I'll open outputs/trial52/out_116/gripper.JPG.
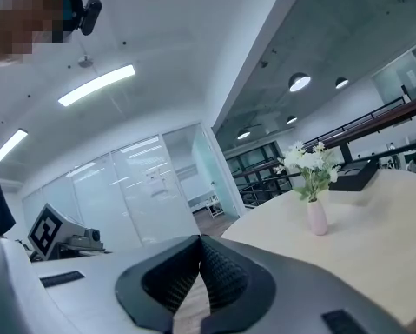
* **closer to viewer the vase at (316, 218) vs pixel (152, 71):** vase at (316, 218)
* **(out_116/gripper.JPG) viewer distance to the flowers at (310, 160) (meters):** 0.35
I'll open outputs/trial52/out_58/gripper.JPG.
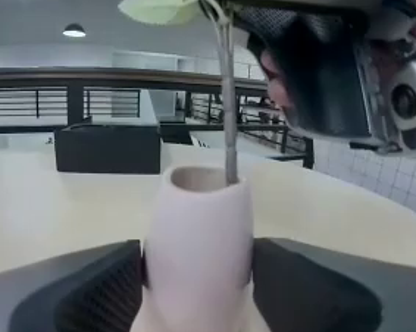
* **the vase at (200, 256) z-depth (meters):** 0.09
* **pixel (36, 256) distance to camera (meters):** 0.19
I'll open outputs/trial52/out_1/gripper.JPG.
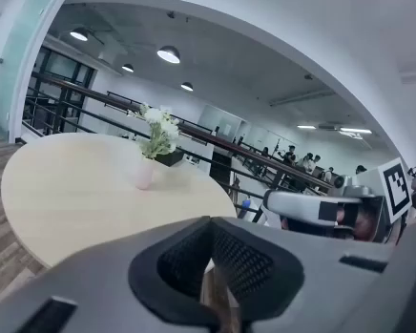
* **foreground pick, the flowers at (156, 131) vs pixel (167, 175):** flowers at (156, 131)
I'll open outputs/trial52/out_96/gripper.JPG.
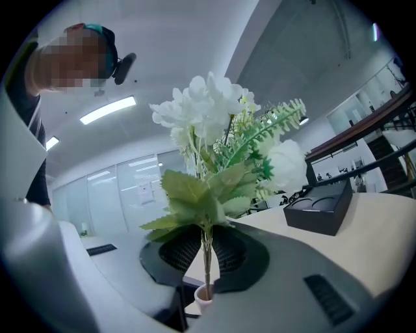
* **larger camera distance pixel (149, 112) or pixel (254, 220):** pixel (149, 112)
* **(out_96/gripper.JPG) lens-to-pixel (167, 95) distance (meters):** 2.02
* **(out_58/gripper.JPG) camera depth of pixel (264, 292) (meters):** 0.10
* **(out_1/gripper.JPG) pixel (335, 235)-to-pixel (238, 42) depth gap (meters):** 2.42
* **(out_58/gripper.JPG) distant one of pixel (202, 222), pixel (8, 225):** pixel (8, 225)
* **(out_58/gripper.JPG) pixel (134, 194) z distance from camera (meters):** 0.35
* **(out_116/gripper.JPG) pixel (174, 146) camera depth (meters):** 3.15
